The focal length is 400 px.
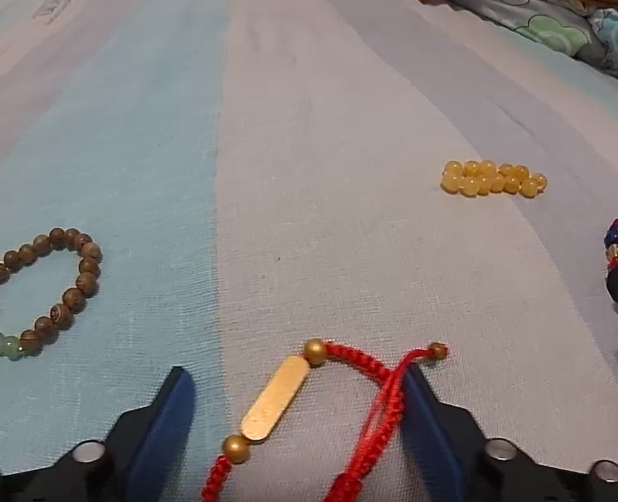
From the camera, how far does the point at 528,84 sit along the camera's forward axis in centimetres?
35.7

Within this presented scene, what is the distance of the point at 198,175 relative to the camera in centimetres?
18.5

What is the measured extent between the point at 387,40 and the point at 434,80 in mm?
122

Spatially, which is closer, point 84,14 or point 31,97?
point 31,97

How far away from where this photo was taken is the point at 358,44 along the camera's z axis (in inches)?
14.64

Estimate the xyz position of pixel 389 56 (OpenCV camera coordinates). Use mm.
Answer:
(79, -190, 349)

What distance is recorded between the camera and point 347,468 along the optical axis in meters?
0.096

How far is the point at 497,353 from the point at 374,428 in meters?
0.056

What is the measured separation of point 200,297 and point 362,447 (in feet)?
0.242

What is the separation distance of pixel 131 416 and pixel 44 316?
0.063 m

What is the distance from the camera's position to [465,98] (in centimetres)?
28.9

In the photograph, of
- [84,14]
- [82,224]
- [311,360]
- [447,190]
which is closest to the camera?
[311,360]

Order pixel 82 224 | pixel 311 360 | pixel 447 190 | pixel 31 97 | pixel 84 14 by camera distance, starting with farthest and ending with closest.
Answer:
1. pixel 84 14
2. pixel 31 97
3. pixel 447 190
4. pixel 82 224
5. pixel 311 360

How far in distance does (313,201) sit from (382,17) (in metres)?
0.447

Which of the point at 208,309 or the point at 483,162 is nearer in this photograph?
the point at 208,309

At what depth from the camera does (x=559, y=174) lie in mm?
221

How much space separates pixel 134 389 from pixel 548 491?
115 mm

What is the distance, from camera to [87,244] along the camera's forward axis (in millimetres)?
140

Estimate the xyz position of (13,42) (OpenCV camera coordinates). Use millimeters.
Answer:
(-480, -360, 451)

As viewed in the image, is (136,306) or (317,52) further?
(317,52)

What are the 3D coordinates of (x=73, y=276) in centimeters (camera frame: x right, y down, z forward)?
(-9.1, 0.8, 13.4)

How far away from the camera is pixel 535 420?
4.31 inches

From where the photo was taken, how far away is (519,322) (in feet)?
0.450
